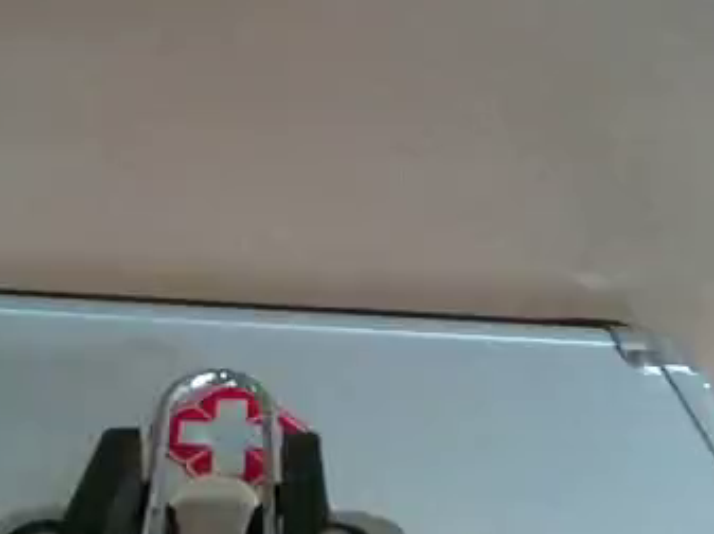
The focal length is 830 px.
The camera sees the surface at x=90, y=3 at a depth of 18.1 cm.
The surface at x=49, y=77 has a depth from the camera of 18.9 cm.
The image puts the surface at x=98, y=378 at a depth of 19.3 cm.
